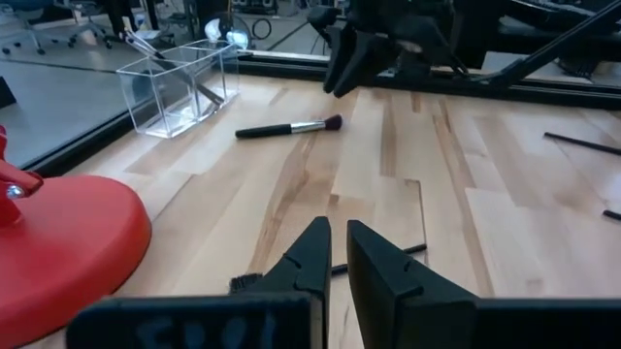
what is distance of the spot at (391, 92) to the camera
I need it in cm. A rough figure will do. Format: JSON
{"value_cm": 54}
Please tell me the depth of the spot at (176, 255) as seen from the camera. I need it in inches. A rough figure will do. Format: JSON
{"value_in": 9}
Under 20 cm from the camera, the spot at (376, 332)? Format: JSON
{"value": true}
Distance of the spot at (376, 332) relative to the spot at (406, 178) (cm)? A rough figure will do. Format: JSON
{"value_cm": 27}
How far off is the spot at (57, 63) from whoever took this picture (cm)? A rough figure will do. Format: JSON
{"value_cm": 321}
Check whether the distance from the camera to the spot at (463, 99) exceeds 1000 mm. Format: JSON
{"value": false}
